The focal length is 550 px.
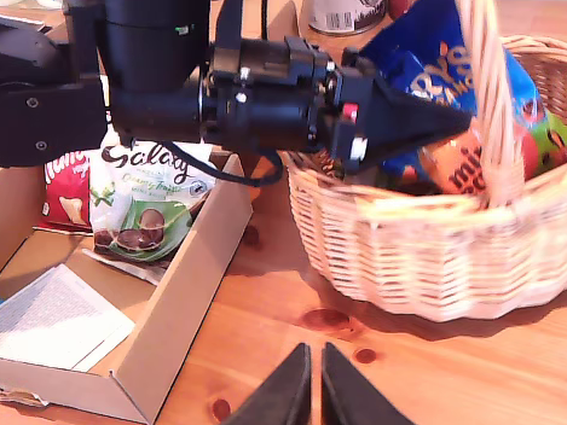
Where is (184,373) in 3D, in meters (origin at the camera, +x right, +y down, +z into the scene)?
(-0.069, 0.112, 0.378)

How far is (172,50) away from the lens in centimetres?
27.0

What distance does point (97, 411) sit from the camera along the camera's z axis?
0.36m

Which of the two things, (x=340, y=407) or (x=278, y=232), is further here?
(x=278, y=232)

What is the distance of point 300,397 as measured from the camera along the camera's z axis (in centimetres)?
10.0

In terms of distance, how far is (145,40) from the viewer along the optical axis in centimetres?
26.3

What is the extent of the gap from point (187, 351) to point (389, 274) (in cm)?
16.3

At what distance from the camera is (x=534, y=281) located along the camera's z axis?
30.9cm

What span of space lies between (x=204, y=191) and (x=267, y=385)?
322mm

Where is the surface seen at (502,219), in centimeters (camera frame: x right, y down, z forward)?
(10.9, 0.3, 26.9)

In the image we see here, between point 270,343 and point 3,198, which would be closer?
point 270,343

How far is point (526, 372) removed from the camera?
337 millimetres

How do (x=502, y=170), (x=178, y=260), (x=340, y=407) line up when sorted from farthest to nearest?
1. (x=178, y=260)
2. (x=502, y=170)
3. (x=340, y=407)

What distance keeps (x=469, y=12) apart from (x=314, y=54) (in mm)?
86

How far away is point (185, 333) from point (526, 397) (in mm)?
225

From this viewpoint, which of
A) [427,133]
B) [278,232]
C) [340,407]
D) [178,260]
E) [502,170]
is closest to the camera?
[340,407]

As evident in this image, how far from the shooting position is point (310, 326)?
38.8 cm

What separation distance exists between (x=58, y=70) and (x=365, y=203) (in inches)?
6.53

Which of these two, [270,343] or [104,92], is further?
[270,343]

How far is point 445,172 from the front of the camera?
32.8 cm

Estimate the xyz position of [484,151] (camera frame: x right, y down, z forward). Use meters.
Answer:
(0.095, -0.029, 0.256)

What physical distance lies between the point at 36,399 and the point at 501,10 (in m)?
0.62

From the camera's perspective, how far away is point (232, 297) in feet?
1.37
